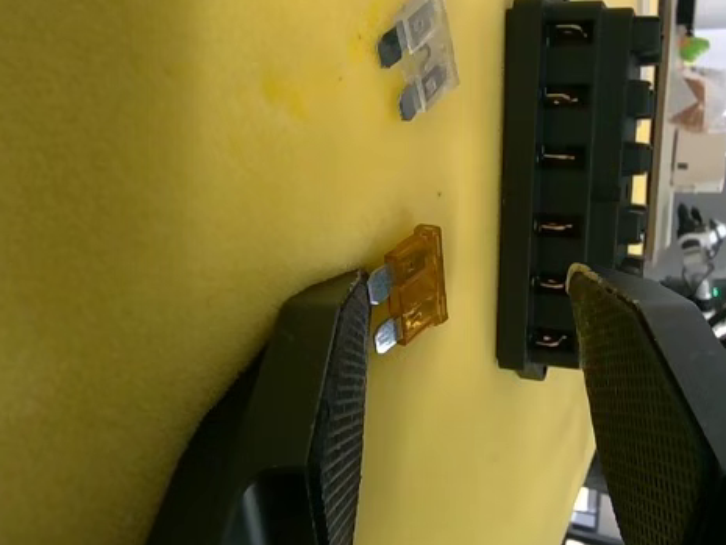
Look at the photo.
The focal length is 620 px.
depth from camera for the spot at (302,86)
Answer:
8.1 cm.
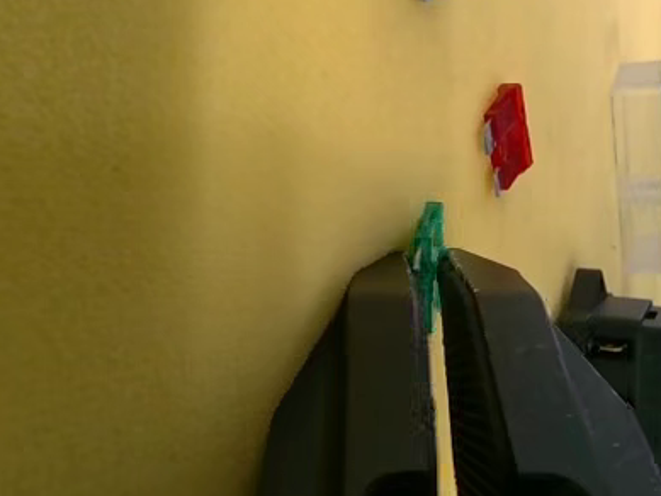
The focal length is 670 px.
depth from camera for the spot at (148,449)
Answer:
6.6 cm.
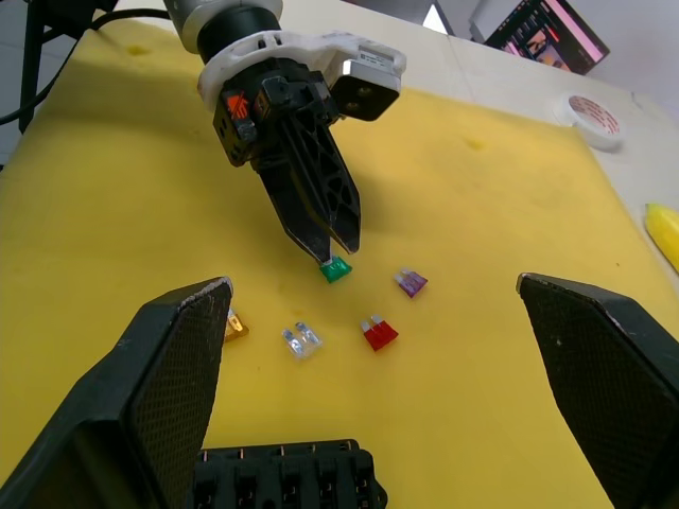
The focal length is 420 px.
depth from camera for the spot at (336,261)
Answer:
26.0 cm.
